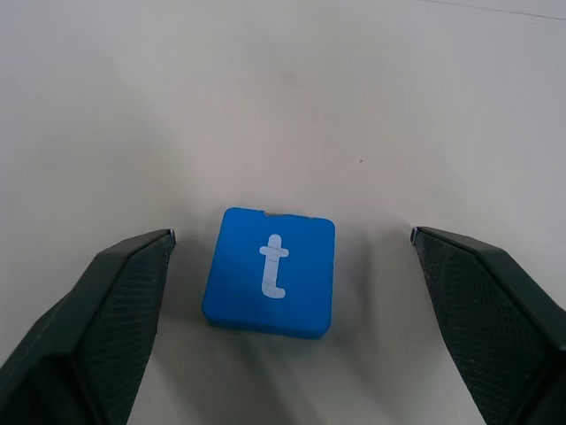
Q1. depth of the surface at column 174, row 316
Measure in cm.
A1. Around 9.4cm

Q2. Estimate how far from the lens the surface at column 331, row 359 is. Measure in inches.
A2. Around 3.5in

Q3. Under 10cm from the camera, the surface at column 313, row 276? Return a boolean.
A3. True

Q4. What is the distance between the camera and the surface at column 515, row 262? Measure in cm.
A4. Around 6.9cm

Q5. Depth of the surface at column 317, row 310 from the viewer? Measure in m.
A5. Around 0.082m

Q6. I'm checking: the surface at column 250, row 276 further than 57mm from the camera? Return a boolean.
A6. True

